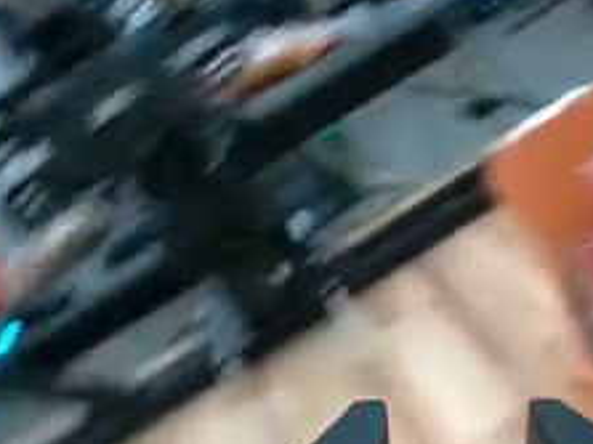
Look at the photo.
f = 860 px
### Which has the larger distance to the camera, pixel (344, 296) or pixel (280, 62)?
pixel (280, 62)

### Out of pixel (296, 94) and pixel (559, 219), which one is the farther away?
pixel (296, 94)

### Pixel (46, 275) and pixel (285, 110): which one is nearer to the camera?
pixel (285, 110)

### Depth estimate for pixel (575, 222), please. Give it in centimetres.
roughly 42.4 centimeters

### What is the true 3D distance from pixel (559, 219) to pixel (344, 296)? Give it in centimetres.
roughly 32.3 centimeters

